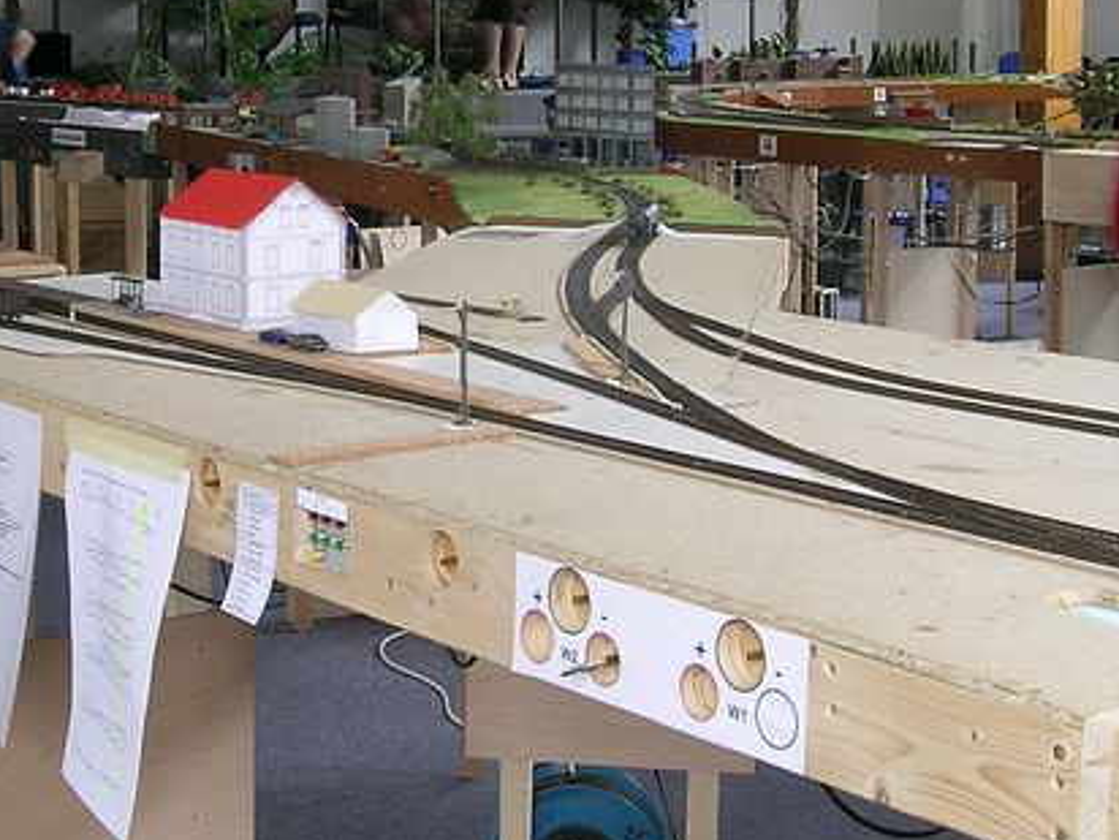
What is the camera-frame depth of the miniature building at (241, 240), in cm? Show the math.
Opposite edges: (157, 250), (347, 250)
Actual span parallel to the image plane ~ 23.1 cm
Span in pixels = 347 - 157 = 190 px
Focal length ~ 2250 px
Distance from the camera = focal length * actual span / span in pixels = 2250 * 23.1 / 190 = 273.6 cm
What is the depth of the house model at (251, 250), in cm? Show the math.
Opposite edges: (157, 253), (348, 253)
Actual span parallel to the image plane ~ 23.2 cm
Span in pixels = 348 - 157 = 191 px
Distance from the camera = focal length * actual span / span in pixels = 2250 * 23.2 / 191 = 273.3 cm
